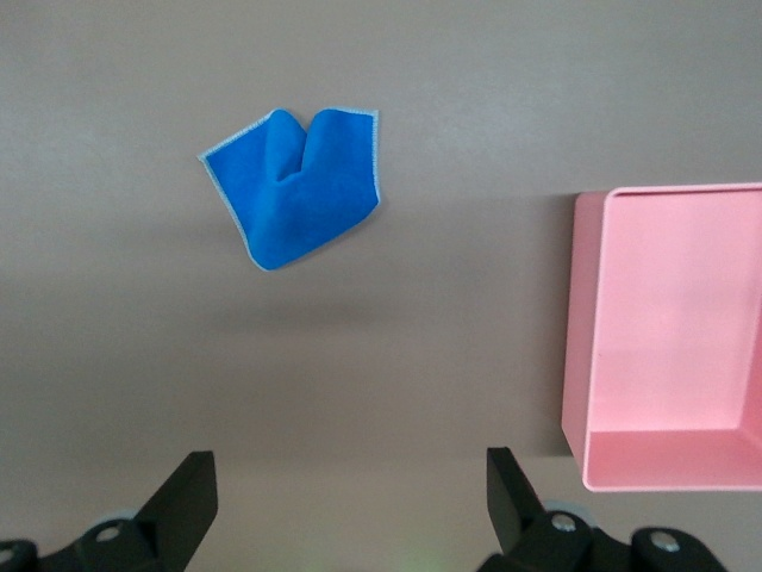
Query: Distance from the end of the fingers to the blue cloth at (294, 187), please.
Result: 33.7 centimeters
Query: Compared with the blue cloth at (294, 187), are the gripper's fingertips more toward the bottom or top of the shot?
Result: bottom
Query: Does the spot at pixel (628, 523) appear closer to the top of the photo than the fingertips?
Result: no
